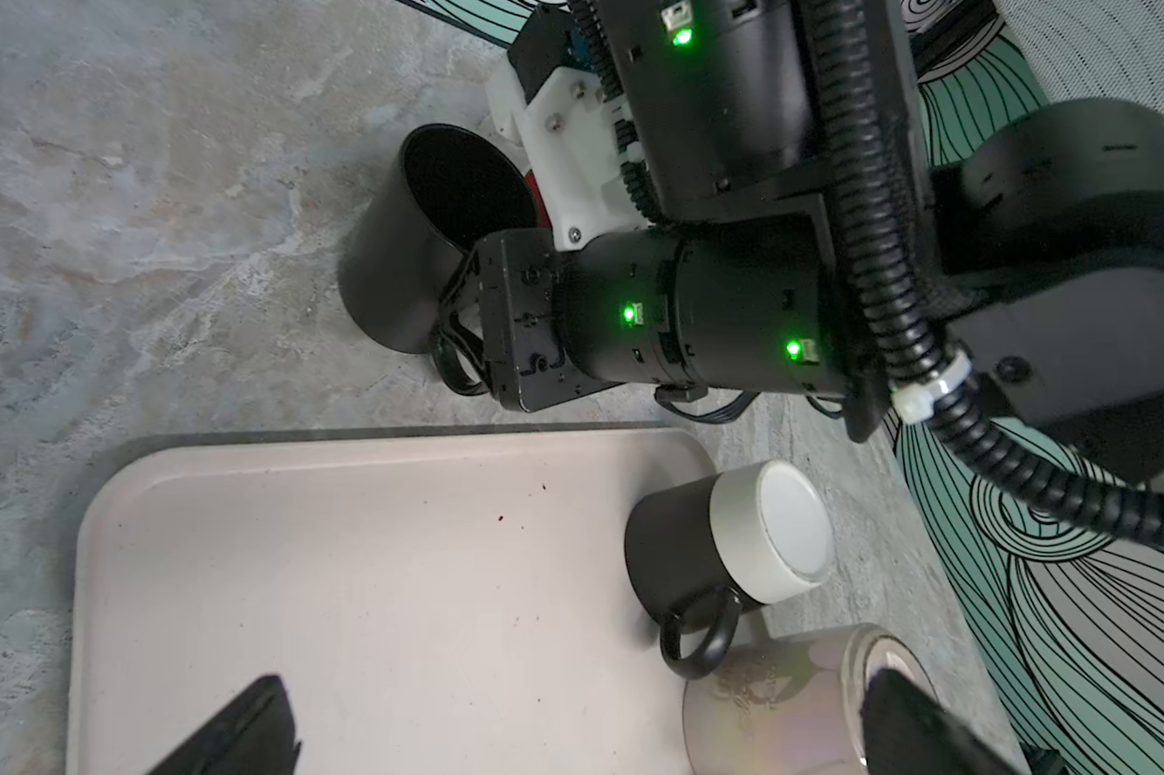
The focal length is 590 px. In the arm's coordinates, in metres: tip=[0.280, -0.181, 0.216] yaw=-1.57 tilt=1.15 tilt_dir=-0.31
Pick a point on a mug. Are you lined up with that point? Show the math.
Mug: pixel (729, 537)
Spot straight below the gripper: (275, 754)
Offset right in the image ≈ 0.195 m
Offset up in the image ≈ 0.095 m
Image right, in the arm's axes = (cos(yaw), sin(yaw)) = (cos(-1.57), sin(-1.57)) = (0.001, -1.000)
Image up, in the arm's axes = (-sin(yaw), cos(yaw)) = (1.000, 0.001)
Move = offset right × image right + offset up × image up = 0.195 × (0.001, -1.000) + 0.095 × (1.000, 0.001) = (0.095, -0.195) m
Target = tip + move = (0.280, -0.181) + (0.095, -0.195) = (0.375, -0.376) m
Distance to move = √(0.095² + (-0.195)²) = 0.217 m
Lined up (within 0.02 m)? 0.217 ≥ 0.02, so no
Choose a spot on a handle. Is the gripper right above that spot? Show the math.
Handle: pixel (706, 657)
Spot straight below the gripper: (275, 754)
Offset right in the image ≈ 0.196 m
Offset up in the image ≈ 0.042 m
Image right, in the arm's axes = (cos(yaw), sin(yaw)) = (cos(-1.57), sin(-1.57)) = (0.001, -1.000)
Image up, in the arm's axes = (-sin(yaw), cos(yaw)) = (1.000, 0.001)
Move = offset right × image right + offset up × image up = 0.196 × (0.001, -1.000) + 0.042 × (1.000, 0.001) = (0.042, -0.196) m
Target = tip + move = (0.280, -0.181) + (0.042, -0.196) = (0.322, -0.377) m
Distance to move = √(0.042² + (-0.196)²) = 0.200 m
Lined up (within 0.02 m)? 0.200 ≥ 0.02, so no
